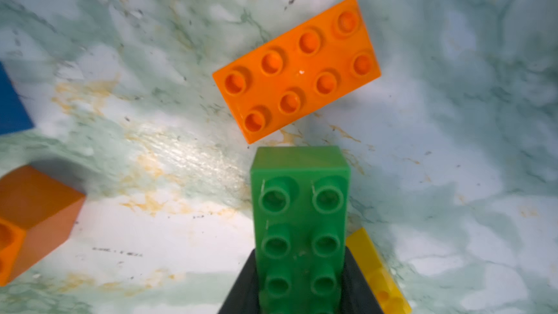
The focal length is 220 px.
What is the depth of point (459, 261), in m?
0.137
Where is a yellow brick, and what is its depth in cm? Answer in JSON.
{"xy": [393, 303], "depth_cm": 10.2}
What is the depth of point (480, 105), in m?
0.115
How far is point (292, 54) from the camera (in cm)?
8.8
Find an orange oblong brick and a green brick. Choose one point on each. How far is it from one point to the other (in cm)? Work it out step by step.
Orange oblong brick: at (318, 62), depth: about 8.9 cm
Green brick: at (299, 177), depth: about 6.8 cm
Difference across the image: about 4.1 cm
Depth difference = 8.9 - 6.8 = 2.1 cm
Straight-line distance = sqrt(difference across the image^2 + depth difference^2) = sqrt(4.1^2 + 2.1^2) = 4.6 cm
